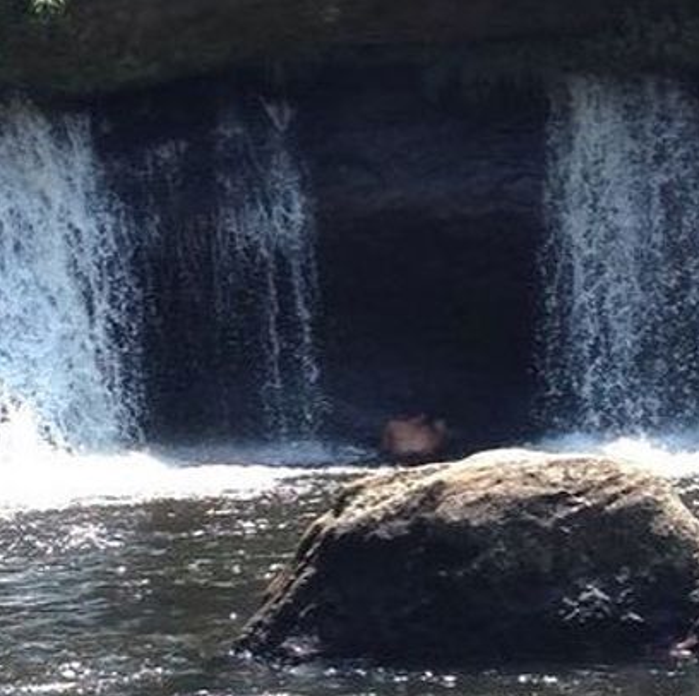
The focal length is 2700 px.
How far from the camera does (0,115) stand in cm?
3095

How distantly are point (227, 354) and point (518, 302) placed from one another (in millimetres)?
3555

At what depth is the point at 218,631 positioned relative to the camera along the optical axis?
17.7 meters

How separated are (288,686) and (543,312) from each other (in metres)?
16.6

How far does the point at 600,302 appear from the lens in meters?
31.8

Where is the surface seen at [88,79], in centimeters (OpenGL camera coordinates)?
(-298, 306, -3074)

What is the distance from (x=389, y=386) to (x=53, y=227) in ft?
14.0

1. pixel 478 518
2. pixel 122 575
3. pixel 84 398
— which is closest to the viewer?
pixel 478 518

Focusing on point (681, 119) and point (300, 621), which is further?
point (681, 119)

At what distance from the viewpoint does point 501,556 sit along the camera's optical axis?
15.9 m

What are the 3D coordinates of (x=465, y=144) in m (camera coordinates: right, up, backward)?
(1.36, 2.40, -31.78)

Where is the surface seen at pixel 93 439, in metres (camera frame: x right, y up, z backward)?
(-2.82, -1.01, -29.80)

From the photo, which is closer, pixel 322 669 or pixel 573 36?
pixel 322 669

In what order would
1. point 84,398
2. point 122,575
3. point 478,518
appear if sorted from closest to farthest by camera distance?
point 478,518
point 122,575
point 84,398

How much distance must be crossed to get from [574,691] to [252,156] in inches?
668

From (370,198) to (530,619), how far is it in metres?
15.8

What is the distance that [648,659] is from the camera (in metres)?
15.9

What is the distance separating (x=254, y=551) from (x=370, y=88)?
11305 mm

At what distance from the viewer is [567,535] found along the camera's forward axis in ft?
52.0

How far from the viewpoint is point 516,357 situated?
3175 cm

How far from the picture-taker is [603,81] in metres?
32.2

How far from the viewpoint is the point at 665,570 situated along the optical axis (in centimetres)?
1615
